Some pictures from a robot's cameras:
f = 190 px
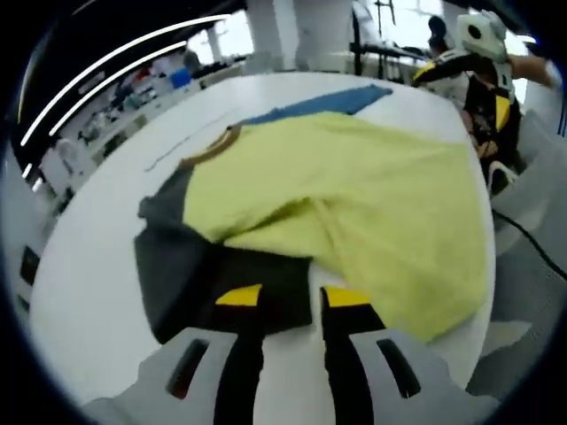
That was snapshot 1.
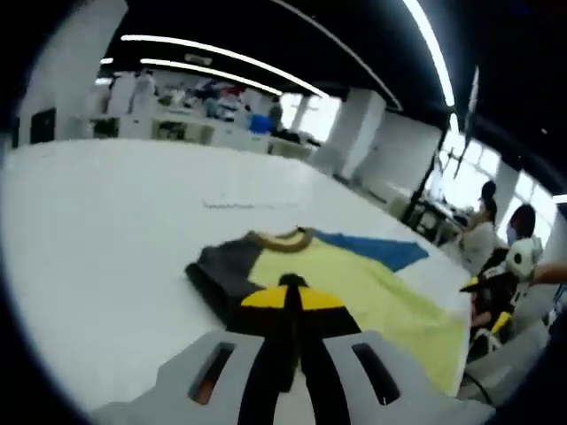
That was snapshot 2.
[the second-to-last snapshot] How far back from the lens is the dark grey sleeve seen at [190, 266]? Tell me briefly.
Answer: It's about 147 mm away.
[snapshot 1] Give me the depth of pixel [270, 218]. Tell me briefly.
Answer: The camera is 173 mm from pixel [270, 218].
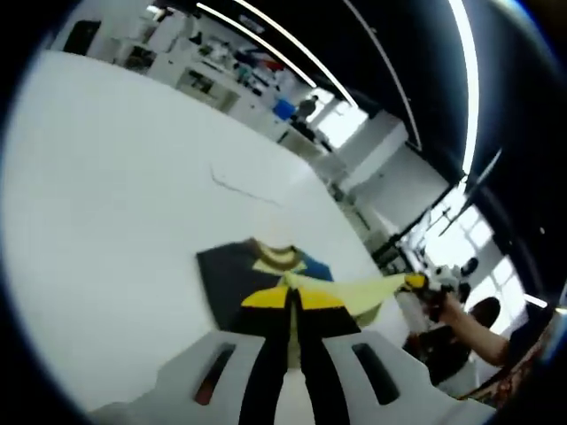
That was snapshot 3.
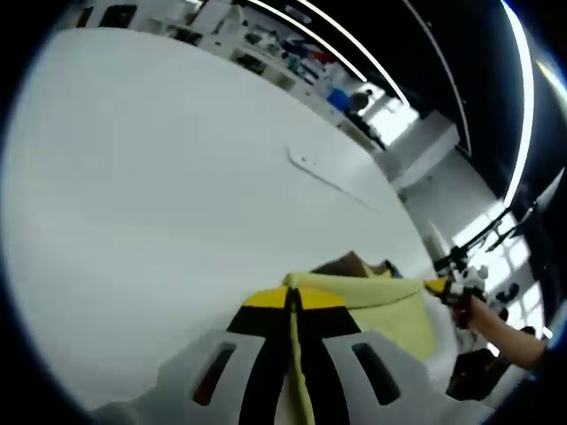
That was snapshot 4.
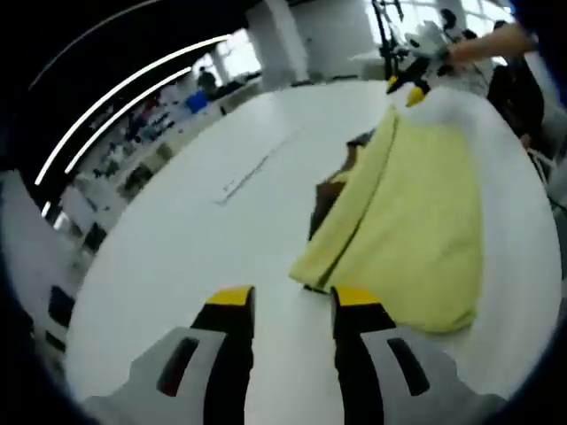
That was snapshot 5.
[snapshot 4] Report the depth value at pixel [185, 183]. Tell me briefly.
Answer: Maybe 147 mm.
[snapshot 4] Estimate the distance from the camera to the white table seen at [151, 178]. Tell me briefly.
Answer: Maybe 126 mm.
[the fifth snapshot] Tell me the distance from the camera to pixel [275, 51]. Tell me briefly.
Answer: About 2911 mm.
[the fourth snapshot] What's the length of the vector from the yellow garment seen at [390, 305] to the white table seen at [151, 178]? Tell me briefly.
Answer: The distance is about 308 mm.
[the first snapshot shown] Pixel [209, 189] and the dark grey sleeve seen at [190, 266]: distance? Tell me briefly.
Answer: Around 108 mm.
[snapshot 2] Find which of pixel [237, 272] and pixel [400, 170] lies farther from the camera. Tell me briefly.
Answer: I think pixel [400, 170].
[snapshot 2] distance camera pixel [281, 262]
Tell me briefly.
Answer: It's 289 mm away.
